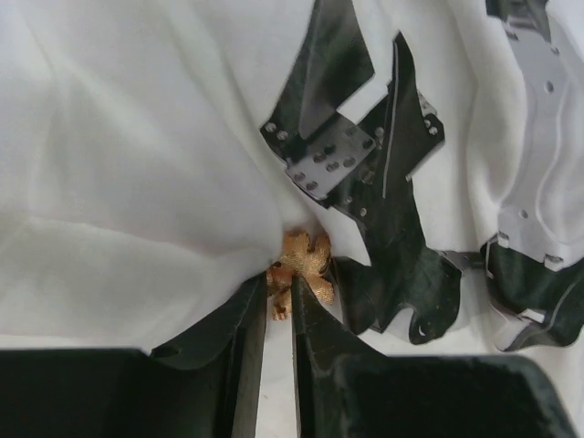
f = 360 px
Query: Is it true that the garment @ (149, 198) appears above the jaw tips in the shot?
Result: Yes.
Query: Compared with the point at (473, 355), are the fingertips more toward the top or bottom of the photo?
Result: Top.
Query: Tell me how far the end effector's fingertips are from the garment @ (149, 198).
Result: 6.0cm.
